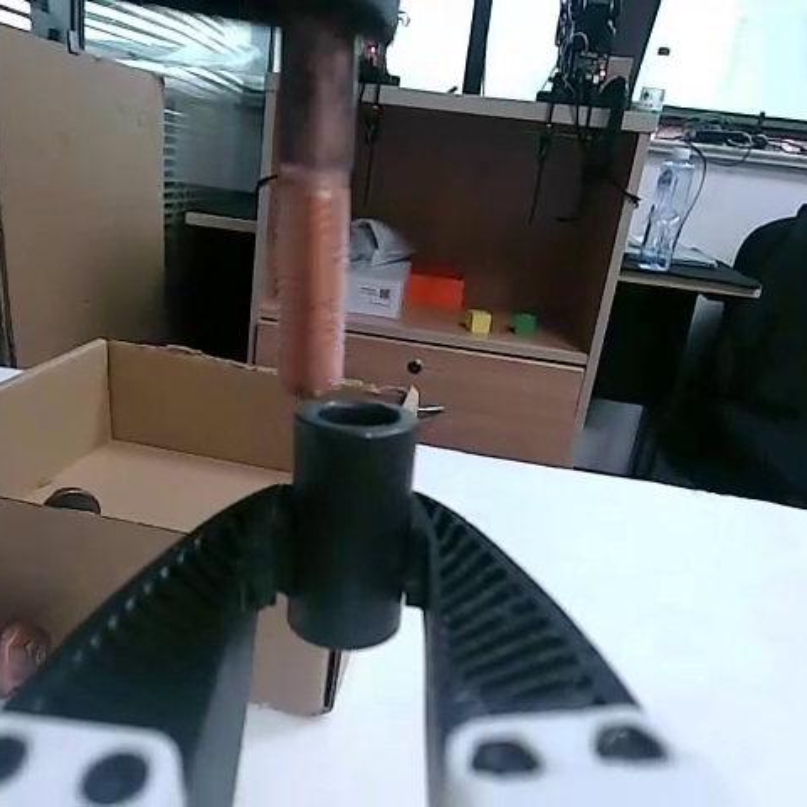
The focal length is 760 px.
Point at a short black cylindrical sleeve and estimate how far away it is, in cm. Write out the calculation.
Pixel: (353, 505)
Endpoints: (343, 649), (361, 393)
Size in the image = √((361 − 343)² + (649 − 393)²) = 257 px
Real size ≈ 4.2 cm
Distance = focal length × real size / size in the image = 760 × 4.2 / 257 = 12.4 cm
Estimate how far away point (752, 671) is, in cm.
26.4
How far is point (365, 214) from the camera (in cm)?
141.1
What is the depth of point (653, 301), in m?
1.89
